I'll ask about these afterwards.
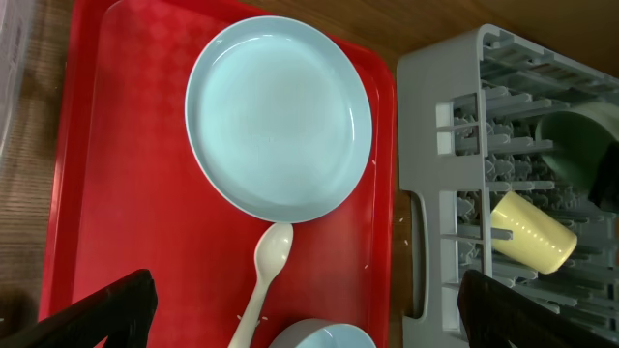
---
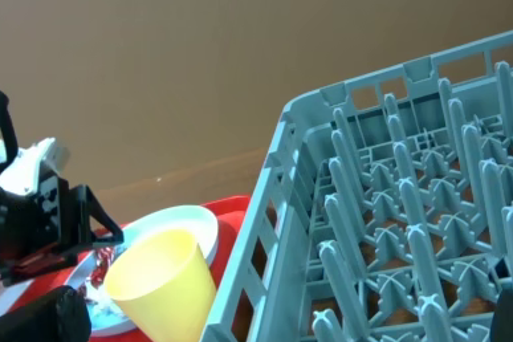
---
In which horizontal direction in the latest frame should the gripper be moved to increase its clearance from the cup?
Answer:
right
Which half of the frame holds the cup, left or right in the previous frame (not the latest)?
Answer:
right
